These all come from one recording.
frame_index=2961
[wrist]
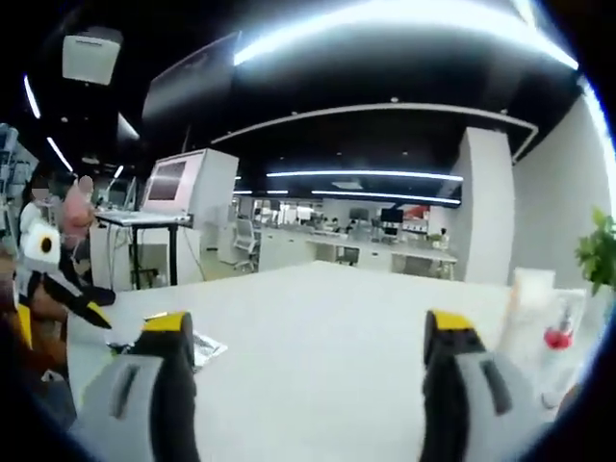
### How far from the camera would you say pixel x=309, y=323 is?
1.3 ft

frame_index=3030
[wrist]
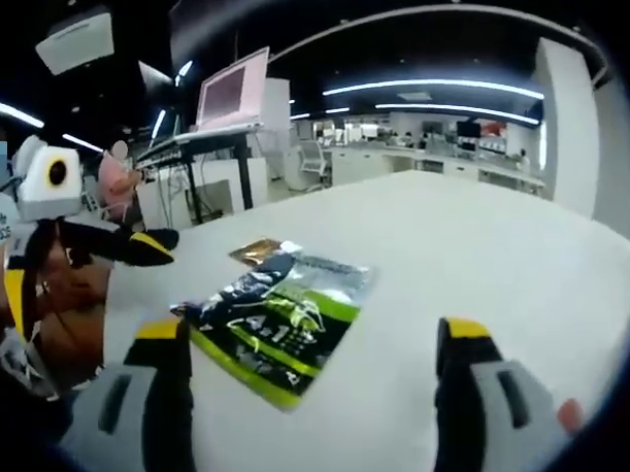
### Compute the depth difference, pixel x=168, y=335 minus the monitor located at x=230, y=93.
-1.5 ft

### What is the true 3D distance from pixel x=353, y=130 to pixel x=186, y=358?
17.9 ft

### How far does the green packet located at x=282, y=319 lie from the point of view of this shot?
0.5 ft

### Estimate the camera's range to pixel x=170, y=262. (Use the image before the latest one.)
2.4 ft

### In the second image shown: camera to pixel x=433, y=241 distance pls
0.9 ft

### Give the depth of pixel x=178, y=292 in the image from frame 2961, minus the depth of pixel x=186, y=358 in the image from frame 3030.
1.2 ft

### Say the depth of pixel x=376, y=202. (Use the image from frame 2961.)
16.0 ft

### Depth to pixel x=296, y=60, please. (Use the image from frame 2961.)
5.8 ft

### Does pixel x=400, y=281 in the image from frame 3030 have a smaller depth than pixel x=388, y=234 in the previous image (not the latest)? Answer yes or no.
yes

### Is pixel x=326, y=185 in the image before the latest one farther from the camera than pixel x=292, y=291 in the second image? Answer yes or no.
yes

